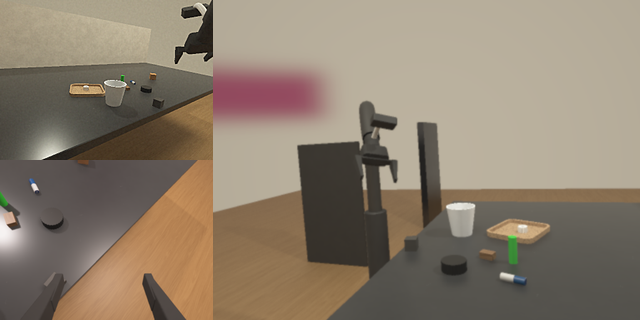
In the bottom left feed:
Fingertips to the cap seen at (x=52, y=218): how far in cm? 27.1 cm.
Need to align with the battery seen at (x=33, y=185): what's my horizontal and vertical correction in cm? Needs 20.9 cm left and 6.3 cm up to point at the battery seen at (x=33, y=185).
how far forward along the approach axis is the block seen at (x=10, y=219) relative to the finger tips
In cm, please. That'd be 21.5 cm.
From the jaws, how far left or right is the block seen at (x=10, y=219) in cm? Should be 23.7 cm left.
if the hand moves 16 cm straight ahead, does it still fall short of the battery seen at (x=33, y=185) yes
